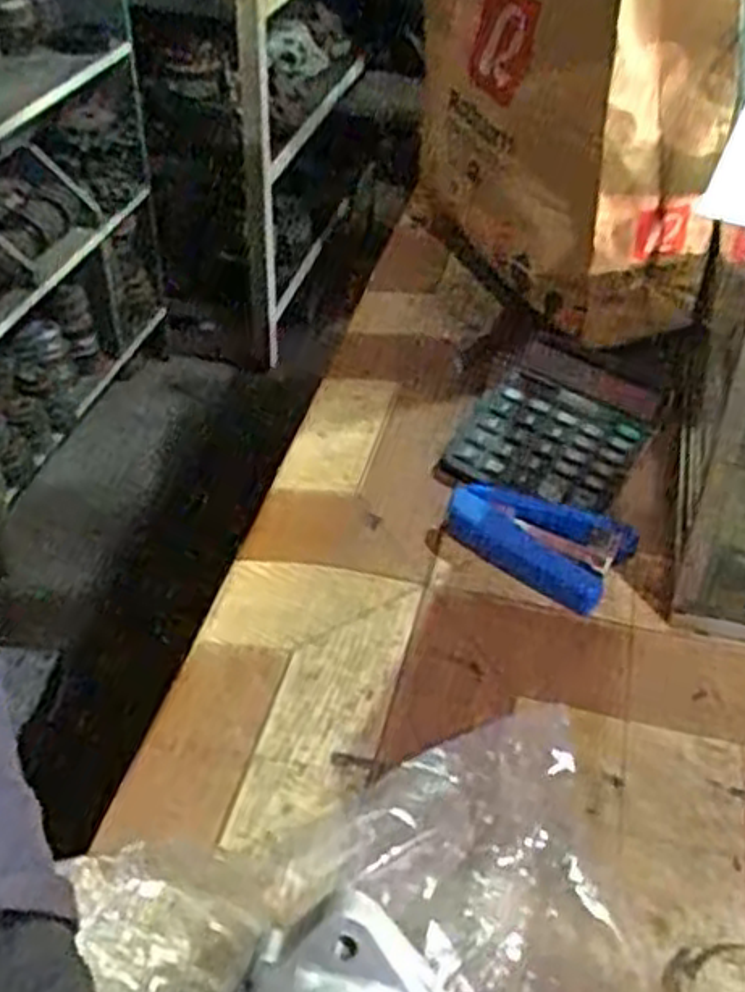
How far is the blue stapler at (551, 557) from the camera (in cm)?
63.0
